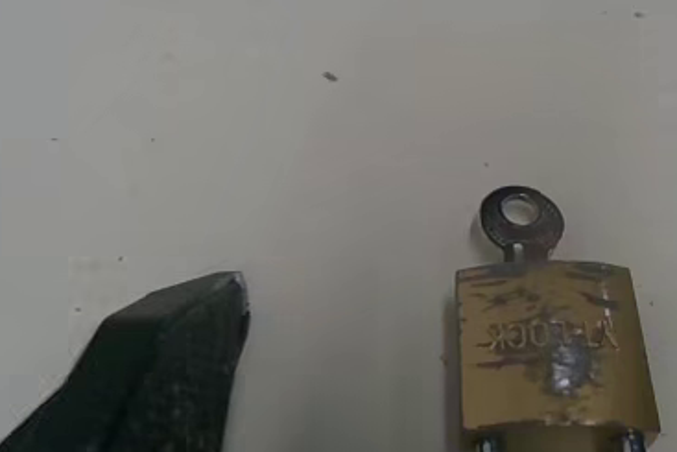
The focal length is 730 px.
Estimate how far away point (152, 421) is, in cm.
7.0
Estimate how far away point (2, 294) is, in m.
0.105
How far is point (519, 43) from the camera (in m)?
0.131
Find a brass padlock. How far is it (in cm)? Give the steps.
Pixel: (556, 382)
Edge pixels: (461, 398), (653, 389)
Size in the image = √((653 - 461)² + (398 - 389)²) = 192 px
Actual size ≈ 2.3 cm
Distance from the camera = focal length · actual size / size in the image = 730 · 2.3 / 192 = 8.7 cm
